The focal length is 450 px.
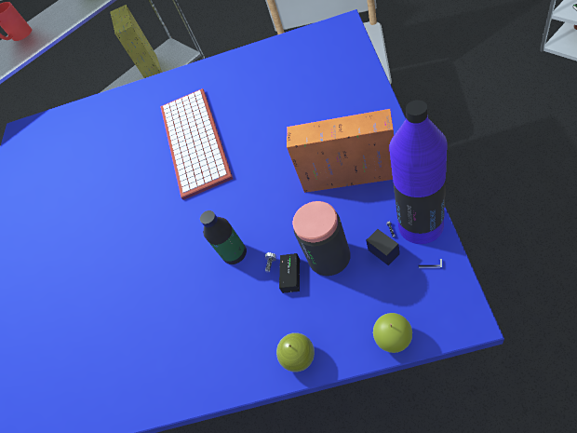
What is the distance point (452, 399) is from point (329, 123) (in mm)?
1046

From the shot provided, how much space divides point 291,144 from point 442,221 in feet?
1.061

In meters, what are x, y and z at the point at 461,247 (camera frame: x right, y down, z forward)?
(0.326, 0.058, 0.833)

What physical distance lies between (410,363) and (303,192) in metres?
0.436

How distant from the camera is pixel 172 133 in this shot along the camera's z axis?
1210 mm

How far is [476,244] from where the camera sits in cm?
169.6

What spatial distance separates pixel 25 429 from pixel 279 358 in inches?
20.53

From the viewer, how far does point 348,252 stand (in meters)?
0.859

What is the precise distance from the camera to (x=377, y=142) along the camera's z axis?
869 millimetres

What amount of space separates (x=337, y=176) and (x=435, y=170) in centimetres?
29.6

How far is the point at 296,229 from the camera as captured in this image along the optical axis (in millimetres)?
781

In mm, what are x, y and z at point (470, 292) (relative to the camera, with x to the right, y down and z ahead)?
(323, 136, 780)

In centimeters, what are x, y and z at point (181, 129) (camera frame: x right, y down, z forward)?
(-28.1, -22.7, 121.0)

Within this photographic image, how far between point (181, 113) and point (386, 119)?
0.622m

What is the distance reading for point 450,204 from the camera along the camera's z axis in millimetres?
1824

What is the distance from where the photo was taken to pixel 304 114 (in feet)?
3.759

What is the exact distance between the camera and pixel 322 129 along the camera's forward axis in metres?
0.887

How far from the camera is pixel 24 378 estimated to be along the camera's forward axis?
0.930 m
